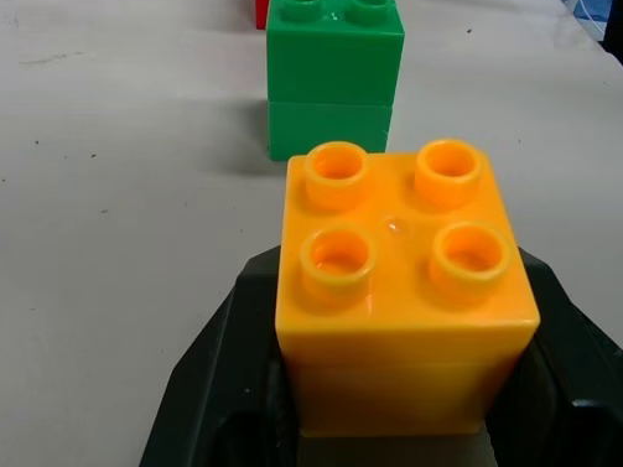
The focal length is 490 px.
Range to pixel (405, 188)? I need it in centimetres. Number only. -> 7.7
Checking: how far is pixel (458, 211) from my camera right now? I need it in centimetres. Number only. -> 7.3
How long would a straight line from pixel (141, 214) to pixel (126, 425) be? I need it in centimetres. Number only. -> 5.0
